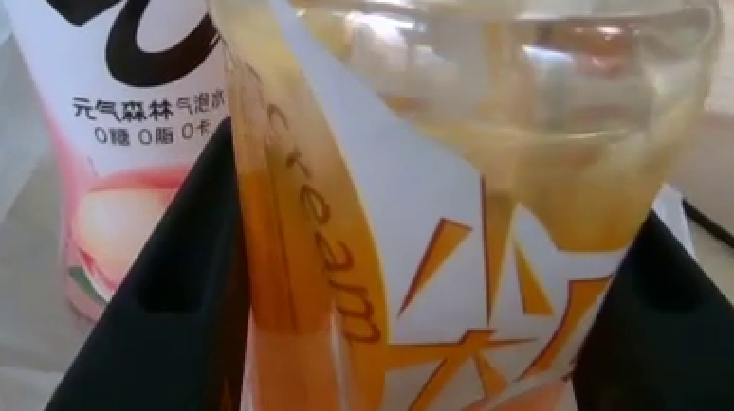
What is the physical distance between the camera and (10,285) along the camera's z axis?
208 millimetres

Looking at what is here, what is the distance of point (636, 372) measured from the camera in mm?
78

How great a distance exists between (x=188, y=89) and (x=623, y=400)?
10.7 cm

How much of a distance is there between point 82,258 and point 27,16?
0.234ft

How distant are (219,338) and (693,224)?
286 mm

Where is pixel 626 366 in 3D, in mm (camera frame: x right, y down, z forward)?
(33, 20, 81)

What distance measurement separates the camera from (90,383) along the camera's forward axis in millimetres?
71

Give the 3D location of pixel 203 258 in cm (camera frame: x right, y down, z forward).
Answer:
(-2.4, 0.8, 9.1)

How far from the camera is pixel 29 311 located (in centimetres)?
20.6

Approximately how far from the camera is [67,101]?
138 mm

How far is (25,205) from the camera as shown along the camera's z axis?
0.218 m

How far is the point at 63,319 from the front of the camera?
0.681 ft

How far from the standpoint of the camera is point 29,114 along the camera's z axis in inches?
8.24

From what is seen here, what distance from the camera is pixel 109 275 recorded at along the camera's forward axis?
0.170 m

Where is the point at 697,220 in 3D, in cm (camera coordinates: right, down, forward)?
(16.1, 0.7, 30.6)

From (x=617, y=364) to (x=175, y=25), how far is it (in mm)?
105
